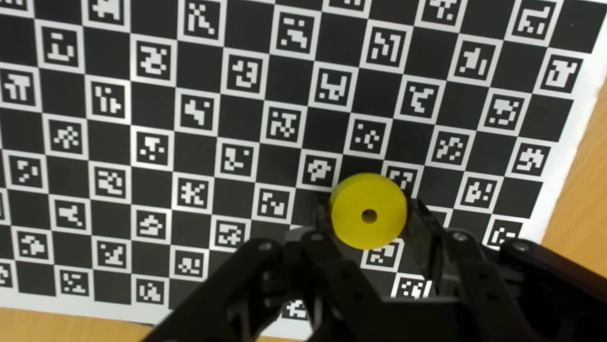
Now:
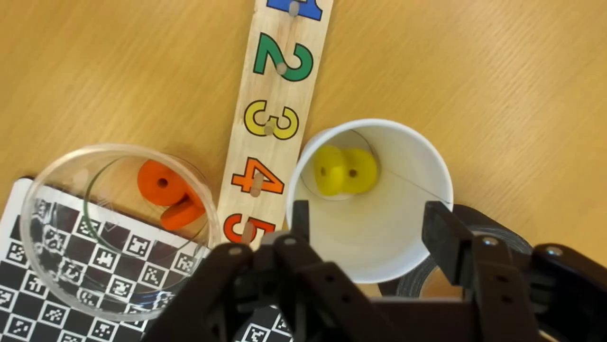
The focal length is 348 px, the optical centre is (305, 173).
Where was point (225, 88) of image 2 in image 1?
out of view
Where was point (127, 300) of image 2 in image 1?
[172, 81]
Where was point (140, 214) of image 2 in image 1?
out of view
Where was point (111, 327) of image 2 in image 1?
[163, 139]
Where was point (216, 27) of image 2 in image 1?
out of view
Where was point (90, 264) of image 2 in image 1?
[86, 23]
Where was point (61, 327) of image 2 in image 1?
[87, 158]
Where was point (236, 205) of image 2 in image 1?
out of view
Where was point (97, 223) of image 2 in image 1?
out of view
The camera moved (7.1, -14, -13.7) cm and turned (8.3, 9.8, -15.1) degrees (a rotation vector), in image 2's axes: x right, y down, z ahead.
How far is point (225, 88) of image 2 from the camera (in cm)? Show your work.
Same point in image 1: out of view, so can't triangulate
Depth by eye ≈ 26.4 cm
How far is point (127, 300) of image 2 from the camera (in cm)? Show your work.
Same point in image 1: (172, 81)
Lens distortion: small
With the camera's turn undone = (172, 81) rotated by (-8.3, -9.8, 15.1) degrees = (129, 88)
Disparity in y = 88 − 300 = -212 px
Pixels from centre = 88 − 173 = -85 px
Depth = (focal length × move down − pixels from centre × move ahead) / disparity = (348 × (-14) − (-85) × (-13.7)) / (-212) = (-4872 − 1164.5) / (-212) = -6036.5 / (-212) = 28.5 cm
